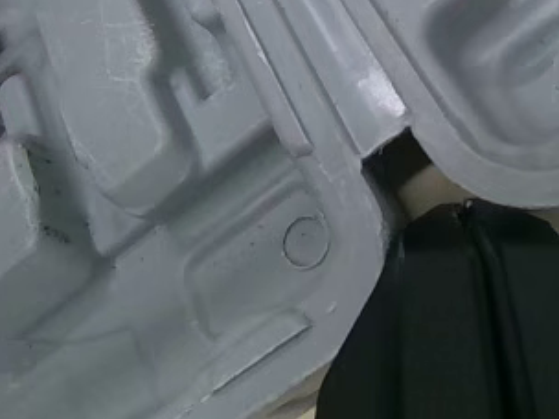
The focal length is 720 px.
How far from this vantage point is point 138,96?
0.384 ft

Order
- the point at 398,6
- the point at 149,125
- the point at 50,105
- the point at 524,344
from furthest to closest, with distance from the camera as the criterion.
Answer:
the point at 50,105
the point at 149,125
the point at 398,6
the point at 524,344

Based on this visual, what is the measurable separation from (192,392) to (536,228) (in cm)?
4.7

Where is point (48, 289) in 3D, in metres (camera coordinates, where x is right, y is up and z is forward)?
(-0.038, -0.013, 0.131)

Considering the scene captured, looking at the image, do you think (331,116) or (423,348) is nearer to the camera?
(423,348)

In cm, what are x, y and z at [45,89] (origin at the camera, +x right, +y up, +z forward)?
(-4.5, 2.4, 14.8)

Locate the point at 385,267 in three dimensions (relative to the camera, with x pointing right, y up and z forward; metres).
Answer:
(0.012, -0.006, 0.079)

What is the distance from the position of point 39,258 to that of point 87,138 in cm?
2.1

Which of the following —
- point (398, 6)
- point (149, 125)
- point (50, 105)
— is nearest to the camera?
point (398, 6)

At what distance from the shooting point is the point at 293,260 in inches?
4.48

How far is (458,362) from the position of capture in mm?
63

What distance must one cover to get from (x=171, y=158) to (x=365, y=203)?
3.9 cm

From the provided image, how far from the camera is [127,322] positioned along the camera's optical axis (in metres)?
0.130

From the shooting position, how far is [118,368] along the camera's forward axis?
0.426 ft

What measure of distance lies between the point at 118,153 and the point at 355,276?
0.050m

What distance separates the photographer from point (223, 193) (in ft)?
0.394

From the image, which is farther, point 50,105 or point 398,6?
point 50,105

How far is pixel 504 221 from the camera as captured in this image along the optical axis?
0.262 feet

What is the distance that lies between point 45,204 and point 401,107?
0.220ft

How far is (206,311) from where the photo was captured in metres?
0.121

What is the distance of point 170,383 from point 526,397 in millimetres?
75

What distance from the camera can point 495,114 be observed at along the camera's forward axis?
9.3 cm

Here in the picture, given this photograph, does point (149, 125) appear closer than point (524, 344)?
No
